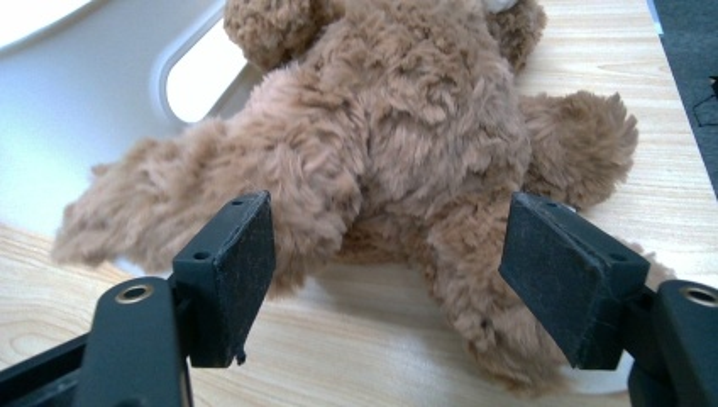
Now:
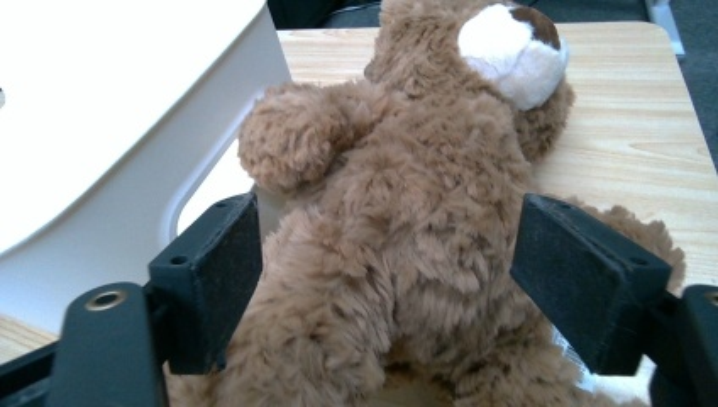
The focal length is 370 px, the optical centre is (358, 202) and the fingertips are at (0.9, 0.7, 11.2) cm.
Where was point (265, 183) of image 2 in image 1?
[249, 45]
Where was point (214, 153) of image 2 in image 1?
[203, 21]
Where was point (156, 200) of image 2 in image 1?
[147, 48]
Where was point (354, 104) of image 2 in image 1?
out of view
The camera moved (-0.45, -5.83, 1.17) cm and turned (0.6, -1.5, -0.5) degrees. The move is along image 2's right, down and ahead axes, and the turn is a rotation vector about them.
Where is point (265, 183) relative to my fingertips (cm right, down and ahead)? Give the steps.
In image 1: (249, 45)
Lens distortion: small
Corrected for the turn = (249, 45) rotated by (-0.6, 1.5, 0.5) degrees = (261, 50)
Shift in y = 50 - 183 = -133 px
Pixels from centre = 50 - 202 = -152 px
Depth = (focal length * move down - pixels from centre * move ahead) / shift = (370 * (-5.83) - (-152) * 1.17) / (-133) = (-2157.1 - (-177.84)) / (-133) = -1979.26 / (-133) = 14.9 cm
Right of the camera = (x - centre x) * depth / focal length = (265 - 358) * 14.9 / 370 = -3.7 cm
Down from the camera = (y - centre y) * depth / focal length = (183 - 202) * 14.9 / 370 = -0.8 cm
From the fingertips = (right, down, depth) - fingertips = (-3.7, -0.8, 14.9) - (0.9, 0.7, 11.2) = (-4.6, -1.5, 3.7) cm
Between the fingers? no
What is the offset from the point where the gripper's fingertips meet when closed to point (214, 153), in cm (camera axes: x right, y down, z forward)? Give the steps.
In image 1: (203, 21)
Lens distortion: small
Corrected for the turn = (203, 21) rotated by (-0.6, 1.5, 0.5) degrees = (217, 26)
Shift in y = 26 - 153 = -127 px
Pixels from centre = 26 - 202 = -176 px
Depth = (focal length * move down - pixels from centre * move ahead) / shift = (370 * (-5.83) - (-176) * 1.17) / (-127) = (-2157.1 - (-205.92)) / (-127) = -1951.18 / (-127) = 15.4 cm
Right of the camera = (x - centre x) * depth / focal length = (214 - 358) * 15.4 / 370 = -6.0 cm
Down from the camera = (y - centre y) * depth / focal length = (153 - 202) * 15.4 / 370 = -2.0 cm
From the fingertips = (right, down, depth) - fingertips = (-6.0, -2.0, 15.4) - (0.9, 0.7, 11.2) = (-6.9, -2.7, 4.2) cm
Between the fingers? no
